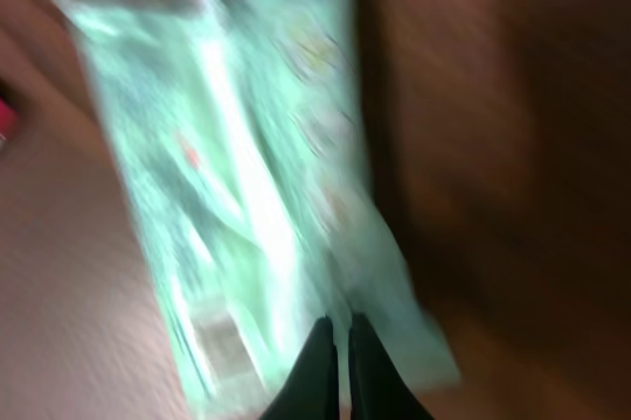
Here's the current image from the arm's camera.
wrist image vertical delta from the gripper axis to the packet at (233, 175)	up: 1 inch
the packet left-right relation to gripper	left
the packet forward distance from tips along the tool axis	2 inches
